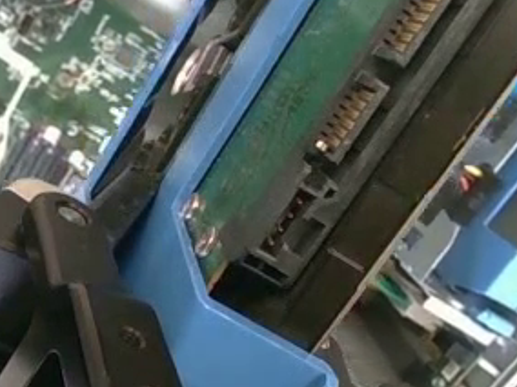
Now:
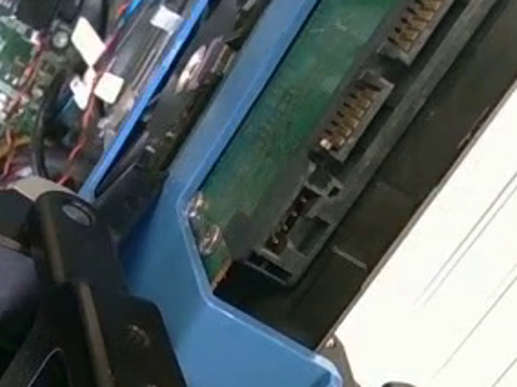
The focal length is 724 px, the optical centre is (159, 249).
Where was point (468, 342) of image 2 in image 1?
out of view
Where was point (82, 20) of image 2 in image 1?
hidden
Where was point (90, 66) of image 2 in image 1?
hidden
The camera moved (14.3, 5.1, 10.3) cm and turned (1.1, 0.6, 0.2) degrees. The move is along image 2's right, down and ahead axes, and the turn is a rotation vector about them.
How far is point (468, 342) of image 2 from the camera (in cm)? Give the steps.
In image 1: out of view, so can't triangulate
Depth by eye ~ 50.4 cm
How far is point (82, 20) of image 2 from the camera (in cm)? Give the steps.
In image 1: hidden, so can't triangulate
Depth by eye ~ 32.2 cm
